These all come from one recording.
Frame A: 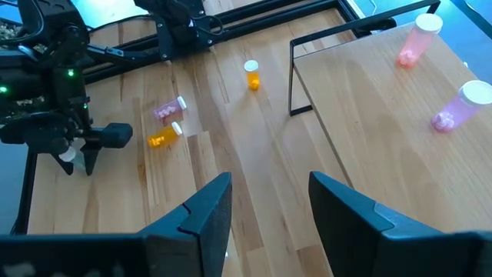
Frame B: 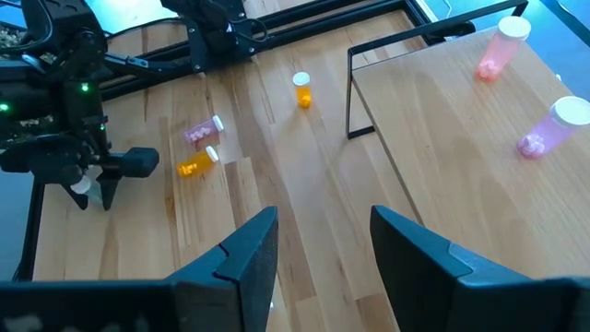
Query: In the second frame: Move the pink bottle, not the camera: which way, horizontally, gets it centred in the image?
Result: Left.
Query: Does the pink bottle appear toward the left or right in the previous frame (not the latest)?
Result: Right.
